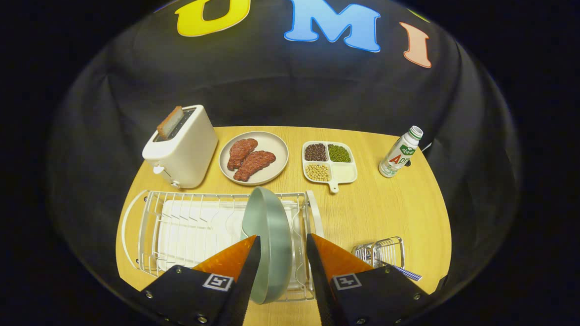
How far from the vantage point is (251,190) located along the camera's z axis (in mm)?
381

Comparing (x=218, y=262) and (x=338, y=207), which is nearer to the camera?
(x=218, y=262)

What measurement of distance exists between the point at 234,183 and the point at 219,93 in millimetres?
385

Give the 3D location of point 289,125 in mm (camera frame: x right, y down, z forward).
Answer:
(-2, -179, 655)

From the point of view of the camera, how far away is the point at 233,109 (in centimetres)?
56.6

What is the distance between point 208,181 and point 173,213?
142 mm

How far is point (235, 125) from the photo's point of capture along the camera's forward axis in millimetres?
629

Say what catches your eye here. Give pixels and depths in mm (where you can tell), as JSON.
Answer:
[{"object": "grey-green plate", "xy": [270, 246]}, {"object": "blue-checked strip", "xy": [408, 273]}, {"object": "round-fronted wooden table", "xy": [386, 216], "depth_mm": 335}]

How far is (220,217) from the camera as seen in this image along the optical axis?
31.8cm

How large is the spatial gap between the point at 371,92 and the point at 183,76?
0.70m

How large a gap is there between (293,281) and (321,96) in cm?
63.8

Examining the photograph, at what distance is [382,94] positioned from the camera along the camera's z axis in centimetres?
51.8

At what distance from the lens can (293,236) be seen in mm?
298

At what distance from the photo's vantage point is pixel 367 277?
0.06m

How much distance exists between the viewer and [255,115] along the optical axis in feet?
1.97

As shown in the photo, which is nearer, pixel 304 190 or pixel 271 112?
pixel 304 190

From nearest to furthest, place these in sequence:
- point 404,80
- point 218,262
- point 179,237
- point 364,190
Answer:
1. point 218,262
2. point 179,237
3. point 364,190
4. point 404,80

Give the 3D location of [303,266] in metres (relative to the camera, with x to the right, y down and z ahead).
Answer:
(0.028, 0.230, 0.254)
